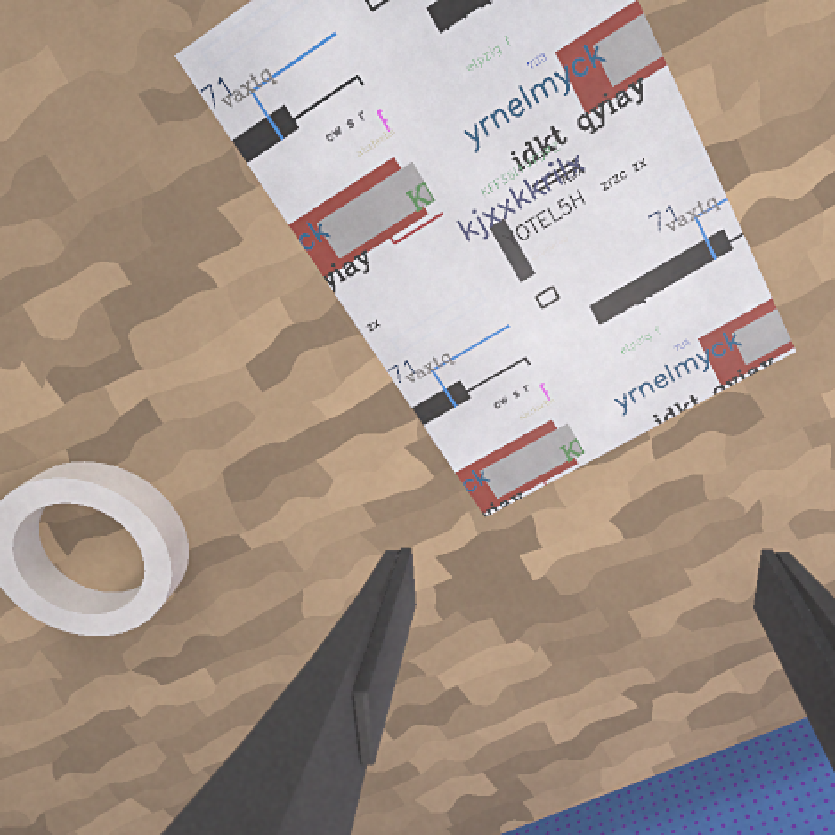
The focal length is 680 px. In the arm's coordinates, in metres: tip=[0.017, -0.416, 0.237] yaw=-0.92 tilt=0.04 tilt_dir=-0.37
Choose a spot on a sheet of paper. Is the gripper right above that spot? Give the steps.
Sheet of paper: pixel (501, 216)
Going straight down, the gripper lands at: (531, 313)
Offset right in the picture ≈ -0.016 m
Offset up in the picture ≈ 0.053 m
Picture right, in the arm's axes = (cos(yaw), sin(yaw)) = (cos(-0.92), sin(-0.92)) = (0.606, -0.796)
Picture up, in the arm's axes = (-sin(yaw), cos(yaw)) = (0.796, 0.606)
Move = offset right × picture right + offset up × picture up = -0.016 × (0.606, -0.796) + 0.053 × (0.796, 0.606) = (0.032, 0.045) m
New position = tip + move = (0.017, -0.416) + (0.032, 0.045) = (0.049, -0.371) m
Length of the move = √(0.032² + 0.045²) = 0.055 m
Lined up (within 0.02 m)? 0.055 ≥ 0.02, so no
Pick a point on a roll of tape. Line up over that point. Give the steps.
Roll of tape: pixel (59, 591)
Going straight down, the gripper lands at: (531, 313)
Offset right in the picture ≈ -0.295 m
Offset up in the picture ≈ -0.169 m
Picture right, in the arm's axes = (cos(yaw), sin(yaw)) = (cos(-0.92), sin(-0.92)) = (0.606, -0.796)
Picture up, in the arm's axes = (-sin(yaw), cos(yaw)) = (0.796, 0.606)
Move = offset right × picture right + offset up × picture up = -0.295 × (0.606, -0.796) + (-0.169) × (0.796, 0.606) = (-0.313, 0.132) m
New position = tip + move = (0.017, -0.416) + (-0.313, 0.132) = (-0.296, -0.284) m
Length of the move = √((-0.313)² + 0.132²) = 0.340 m
Already lined up (within 0.02 m)? 0.340 ≥ 0.02, so no
